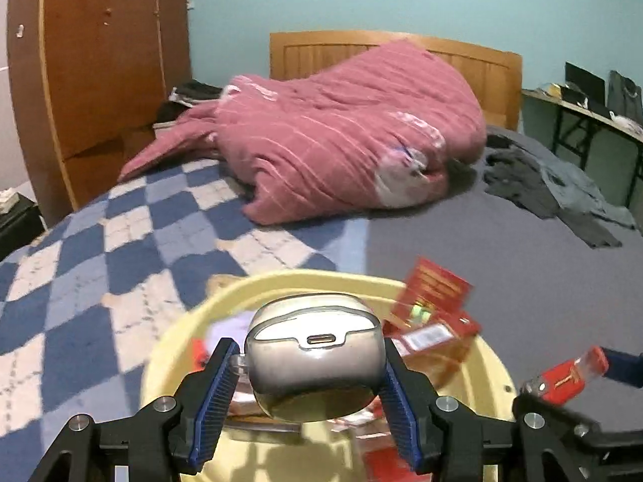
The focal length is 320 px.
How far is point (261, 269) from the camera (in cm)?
46.5
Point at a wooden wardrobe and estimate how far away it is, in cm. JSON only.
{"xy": [95, 67], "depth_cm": 100.8}
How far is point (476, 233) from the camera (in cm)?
54.2
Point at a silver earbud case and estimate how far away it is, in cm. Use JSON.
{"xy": [314, 358], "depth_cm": 9.5}
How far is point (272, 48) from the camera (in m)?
1.656
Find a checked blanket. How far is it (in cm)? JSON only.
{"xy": [76, 284], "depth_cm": 42.3}
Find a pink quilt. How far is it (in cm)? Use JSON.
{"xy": [341, 148], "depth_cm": 54.6}
